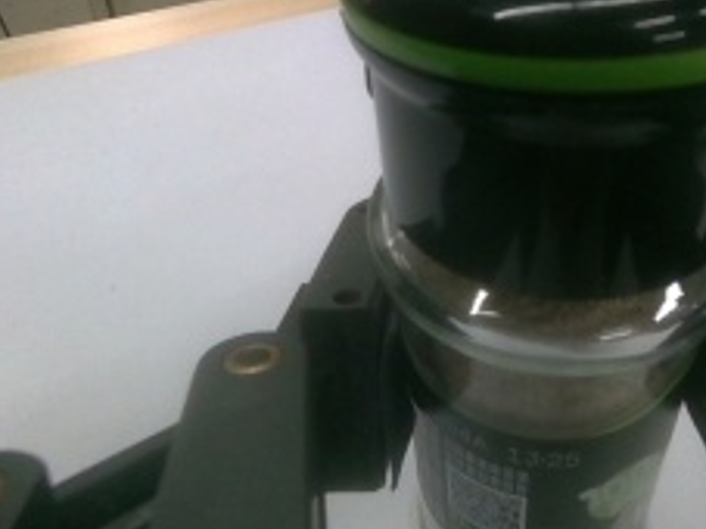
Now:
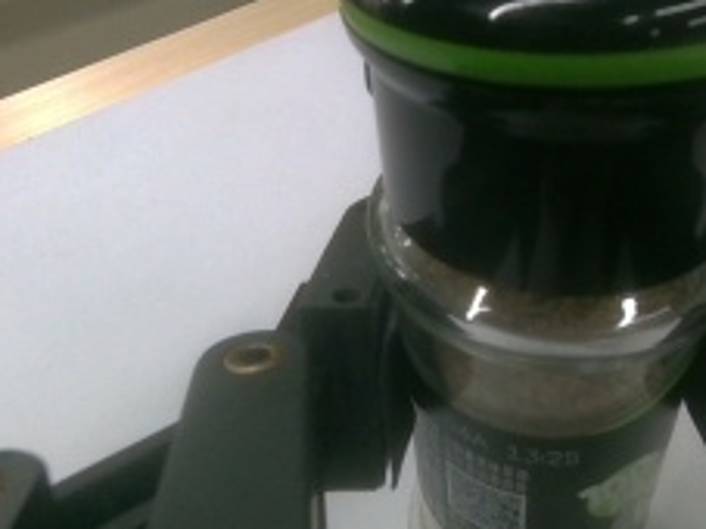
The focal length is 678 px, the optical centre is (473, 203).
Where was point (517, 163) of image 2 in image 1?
on the gripper
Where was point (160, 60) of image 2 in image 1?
out of view
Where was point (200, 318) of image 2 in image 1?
hidden
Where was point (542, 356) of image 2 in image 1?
moved
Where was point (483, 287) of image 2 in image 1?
moved
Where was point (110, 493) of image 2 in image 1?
on the gripper
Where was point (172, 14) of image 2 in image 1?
out of view
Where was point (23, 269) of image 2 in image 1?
hidden
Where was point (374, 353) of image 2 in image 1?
on the gripper
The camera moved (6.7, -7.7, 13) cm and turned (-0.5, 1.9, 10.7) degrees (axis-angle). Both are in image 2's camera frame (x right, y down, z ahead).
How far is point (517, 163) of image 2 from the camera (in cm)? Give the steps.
In image 1: it moves with the camera, so can't triangulate
Depth by eye ~ 5.5 cm
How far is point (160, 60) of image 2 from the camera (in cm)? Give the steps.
In image 1: out of view, so can't triangulate
Depth by eye ~ 35.8 cm
